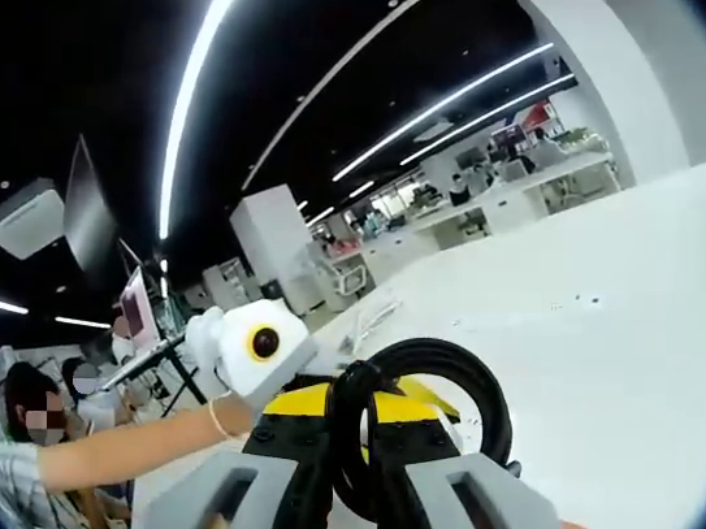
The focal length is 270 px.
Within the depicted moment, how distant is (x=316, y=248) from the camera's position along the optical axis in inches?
150.17

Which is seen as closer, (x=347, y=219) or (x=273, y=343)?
(x=273, y=343)

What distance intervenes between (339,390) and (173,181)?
371.2 centimetres

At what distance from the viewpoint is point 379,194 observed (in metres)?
5.248

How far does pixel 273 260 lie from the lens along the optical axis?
4.470 meters

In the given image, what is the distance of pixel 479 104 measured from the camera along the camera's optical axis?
409.5 cm

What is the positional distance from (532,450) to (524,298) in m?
0.275

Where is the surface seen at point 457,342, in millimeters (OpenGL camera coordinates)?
(149, -111, -363)

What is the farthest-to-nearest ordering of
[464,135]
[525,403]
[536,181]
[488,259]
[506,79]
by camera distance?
[464,135]
[506,79]
[536,181]
[488,259]
[525,403]

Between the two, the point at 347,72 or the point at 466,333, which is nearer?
the point at 466,333

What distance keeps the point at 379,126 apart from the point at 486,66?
2.217 meters

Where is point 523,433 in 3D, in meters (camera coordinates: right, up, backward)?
(0.139, -0.137, -0.160)

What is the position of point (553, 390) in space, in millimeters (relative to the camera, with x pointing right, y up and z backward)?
(182, -114, -180)

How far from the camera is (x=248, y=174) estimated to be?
404.1 cm

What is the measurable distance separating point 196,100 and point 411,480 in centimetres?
304.2

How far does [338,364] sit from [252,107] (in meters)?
3.256

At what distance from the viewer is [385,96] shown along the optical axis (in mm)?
3601

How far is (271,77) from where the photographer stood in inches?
89.96

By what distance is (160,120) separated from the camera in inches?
75.81

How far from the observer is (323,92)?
9.969ft

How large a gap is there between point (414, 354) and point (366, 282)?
3.199 metres

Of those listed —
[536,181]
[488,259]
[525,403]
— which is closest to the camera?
[525,403]

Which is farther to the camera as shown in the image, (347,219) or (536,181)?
(347,219)
